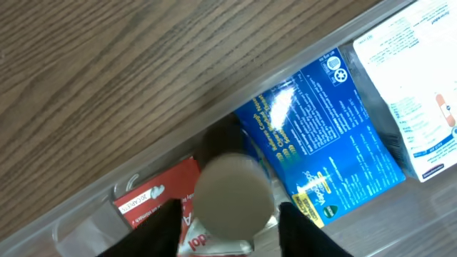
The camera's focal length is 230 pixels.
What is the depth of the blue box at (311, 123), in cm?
16.7
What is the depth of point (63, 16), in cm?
17.9
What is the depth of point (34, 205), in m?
0.20
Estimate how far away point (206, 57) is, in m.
0.18
